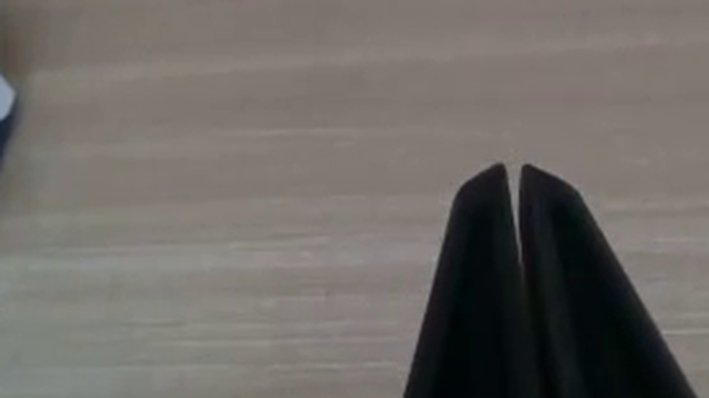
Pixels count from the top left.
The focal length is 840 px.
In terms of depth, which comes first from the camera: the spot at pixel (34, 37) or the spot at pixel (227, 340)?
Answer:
The spot at pixel (227, 340) is closer to the camera.
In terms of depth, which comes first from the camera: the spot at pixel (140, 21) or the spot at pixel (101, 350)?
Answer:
The spot at pixel (101, 350) is closer to the camera.
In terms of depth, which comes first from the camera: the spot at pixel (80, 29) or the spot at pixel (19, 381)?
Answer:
The spot at pixel (19, 381) is closer to the camera.
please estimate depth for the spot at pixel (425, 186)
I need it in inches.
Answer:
Its depth is about 17.1 inches.
